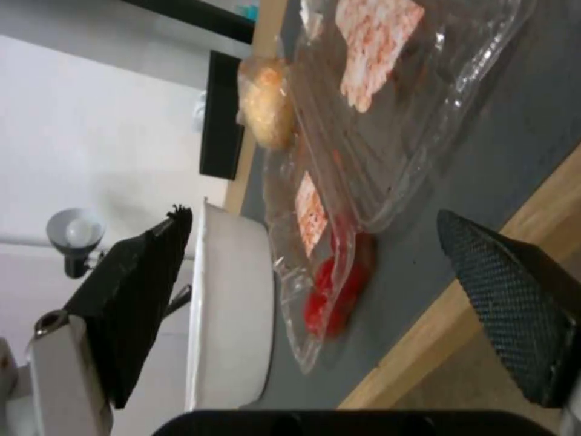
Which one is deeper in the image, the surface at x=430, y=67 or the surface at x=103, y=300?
the surface at x=430, y=67
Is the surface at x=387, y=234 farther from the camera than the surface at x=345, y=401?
no
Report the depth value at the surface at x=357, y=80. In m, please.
0.210 metres
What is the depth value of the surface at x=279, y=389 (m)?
0.339 metres
